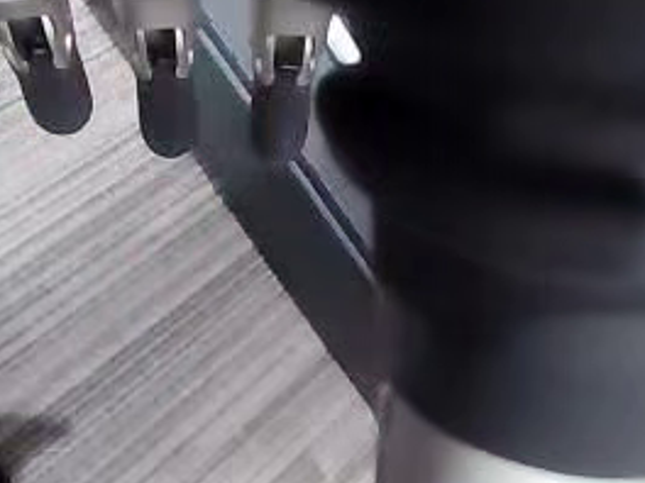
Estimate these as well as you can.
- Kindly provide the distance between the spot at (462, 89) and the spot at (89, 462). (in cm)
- I'd say 55.8 cm.
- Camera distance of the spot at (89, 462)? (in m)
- 0.555 m, roughly.
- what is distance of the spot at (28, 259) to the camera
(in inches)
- The spot at (28, 259) sits about 22.5 in away.
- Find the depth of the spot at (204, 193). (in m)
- The depth is 0.655 m.
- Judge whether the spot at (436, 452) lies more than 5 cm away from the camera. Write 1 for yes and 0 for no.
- 1
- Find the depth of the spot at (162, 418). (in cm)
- Estimated at 59.0 cm.
